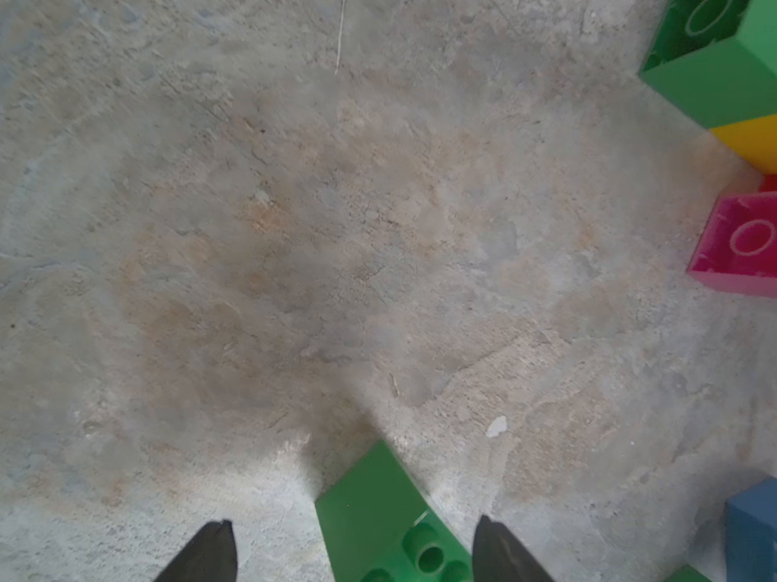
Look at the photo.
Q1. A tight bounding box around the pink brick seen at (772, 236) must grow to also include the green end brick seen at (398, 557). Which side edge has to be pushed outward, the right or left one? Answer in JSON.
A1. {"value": "left"}

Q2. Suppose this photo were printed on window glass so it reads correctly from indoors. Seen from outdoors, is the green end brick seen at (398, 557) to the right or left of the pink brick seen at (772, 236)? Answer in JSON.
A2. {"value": "right"}

